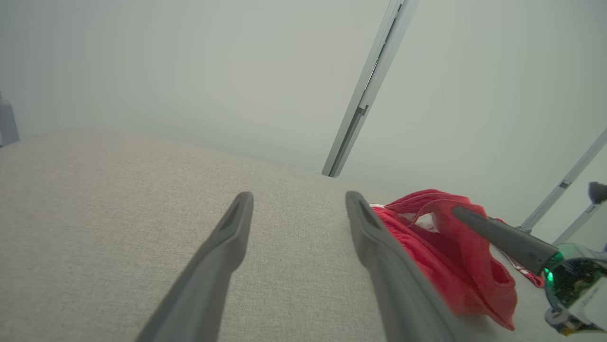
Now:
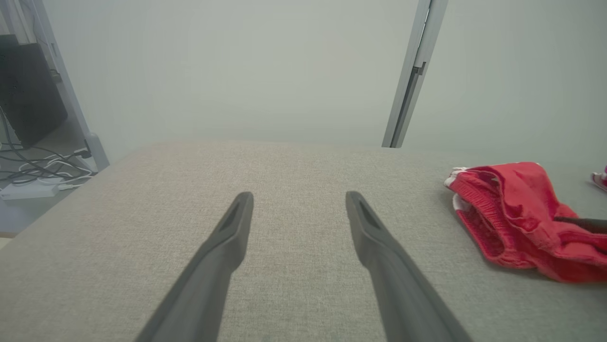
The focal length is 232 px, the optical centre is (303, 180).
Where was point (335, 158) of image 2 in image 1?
[269, 178]
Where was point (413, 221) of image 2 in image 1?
[324, 248]
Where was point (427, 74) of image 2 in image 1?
[368, 116]
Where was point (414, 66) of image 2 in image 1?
[358, 107]
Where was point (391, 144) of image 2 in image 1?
[330, 174]
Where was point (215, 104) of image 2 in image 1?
[160, 99]
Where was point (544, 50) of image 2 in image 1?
[461, 117]
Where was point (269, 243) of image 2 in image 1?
[176, 255]
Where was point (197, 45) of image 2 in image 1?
[151, 36]
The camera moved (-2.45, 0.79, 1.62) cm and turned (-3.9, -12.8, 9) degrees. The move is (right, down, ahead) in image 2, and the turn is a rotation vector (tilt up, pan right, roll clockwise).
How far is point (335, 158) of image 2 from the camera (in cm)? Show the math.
In image 1: (269, 178)
Lens distortion: small
Corrected for the turn = (269, 178) rotated by (3.9, 12.8, -9) degrees = (320, 164)
Disparity in x = 320 − 335 = -15 px
Pixels from centre = 320 − 303 = 17 px
Depth = (focal length × move right − pixels from centre × move ahead) ÷ disparity = (232 × (-2.45) − 17 × 1.62) ÷ (-15) = (-568.4 − 27.54) ÷ (-15) = -595.94 ÷ (-15) = 39.7 cm
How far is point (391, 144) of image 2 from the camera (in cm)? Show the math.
In image 1: (330, 174)
Lens distortion: small
Corrected for the turn = (330, 174) rotated by (3.9, 12.8, -9) degrees = (382, 149)
Disparity in x = 382 − 391 = -9 px, too small to triangulate
Estimated depth ≈ 79.3 cm
